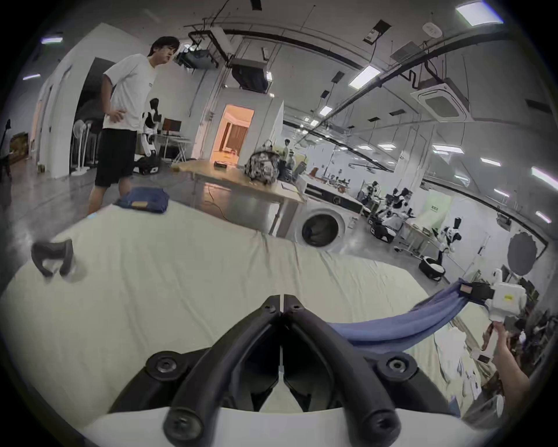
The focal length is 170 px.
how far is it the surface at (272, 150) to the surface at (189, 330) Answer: ~1.23 meters
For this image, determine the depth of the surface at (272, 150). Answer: ~1.21 meters
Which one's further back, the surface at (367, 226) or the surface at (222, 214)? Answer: the surface at (367, 226)
